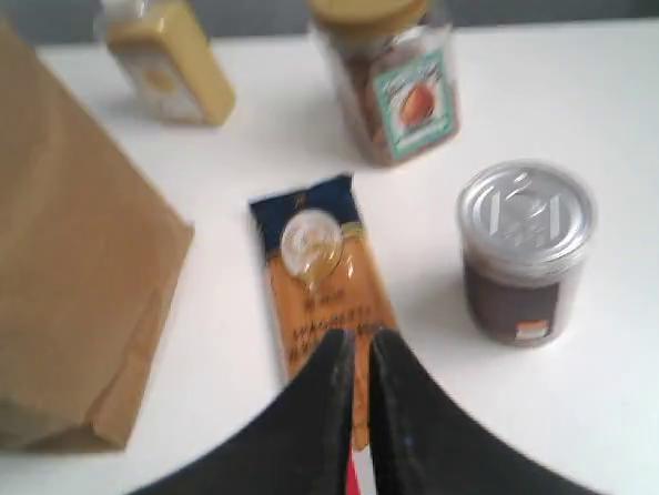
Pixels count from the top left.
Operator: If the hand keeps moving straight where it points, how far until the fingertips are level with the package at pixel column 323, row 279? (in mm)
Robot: 284 mm.
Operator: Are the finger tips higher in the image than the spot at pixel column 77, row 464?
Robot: Yes.
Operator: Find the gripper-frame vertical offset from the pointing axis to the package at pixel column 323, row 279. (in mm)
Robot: Go 98 mm down.
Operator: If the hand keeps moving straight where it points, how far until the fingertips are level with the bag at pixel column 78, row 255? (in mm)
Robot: 225 mm.
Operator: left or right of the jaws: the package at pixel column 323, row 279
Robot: I'd say left.
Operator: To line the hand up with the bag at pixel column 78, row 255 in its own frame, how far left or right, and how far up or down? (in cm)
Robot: It's 17.3 cm left and 5.5 cm down in the gripper's frame.
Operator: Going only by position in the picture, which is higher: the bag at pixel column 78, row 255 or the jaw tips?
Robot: In the picture, the bag at pixel column 78, row 255 appears higher than the jaw tips.
